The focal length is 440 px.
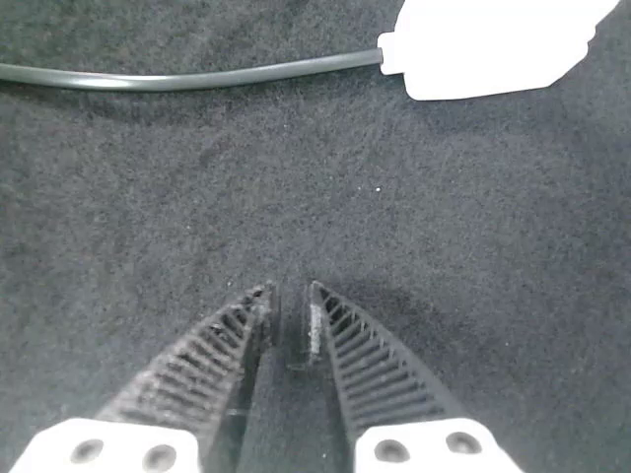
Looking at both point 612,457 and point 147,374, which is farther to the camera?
point 612,457

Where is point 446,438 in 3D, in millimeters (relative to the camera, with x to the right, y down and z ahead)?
(21, 34, 76)

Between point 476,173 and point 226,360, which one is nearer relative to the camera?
point 226,360

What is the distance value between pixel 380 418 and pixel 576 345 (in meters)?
0.110

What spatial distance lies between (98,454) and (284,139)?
105mm

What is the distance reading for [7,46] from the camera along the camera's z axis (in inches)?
5.52

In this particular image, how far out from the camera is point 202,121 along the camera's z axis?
14.4 centimetres

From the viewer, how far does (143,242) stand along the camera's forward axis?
13.8 cm

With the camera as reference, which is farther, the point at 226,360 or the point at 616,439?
the point at 616,439

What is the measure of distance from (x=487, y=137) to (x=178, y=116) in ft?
0.341

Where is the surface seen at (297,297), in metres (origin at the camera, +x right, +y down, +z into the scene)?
(-0.009, 0.020, 0.144)

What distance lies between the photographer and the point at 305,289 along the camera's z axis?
0.143 meters

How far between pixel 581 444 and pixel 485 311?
0.196 feet

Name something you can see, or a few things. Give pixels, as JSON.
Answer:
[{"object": "smooth white connector", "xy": [498, 44]}]

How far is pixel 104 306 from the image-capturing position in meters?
0.136

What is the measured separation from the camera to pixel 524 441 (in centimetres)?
15.8

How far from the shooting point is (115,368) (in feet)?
0.440

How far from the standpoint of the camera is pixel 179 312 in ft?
0.449
